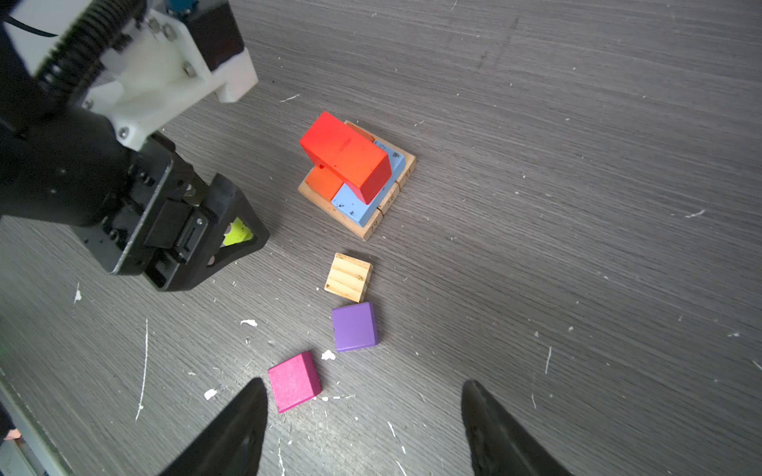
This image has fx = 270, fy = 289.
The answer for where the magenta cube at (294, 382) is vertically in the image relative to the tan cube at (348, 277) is down.
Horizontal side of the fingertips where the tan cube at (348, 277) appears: left
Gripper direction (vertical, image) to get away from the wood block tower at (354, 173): down.
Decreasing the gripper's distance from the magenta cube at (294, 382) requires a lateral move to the left.
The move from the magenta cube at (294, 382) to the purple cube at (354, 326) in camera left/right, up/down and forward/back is 43 mm to the right, 37 mm up and 1 mm forward.
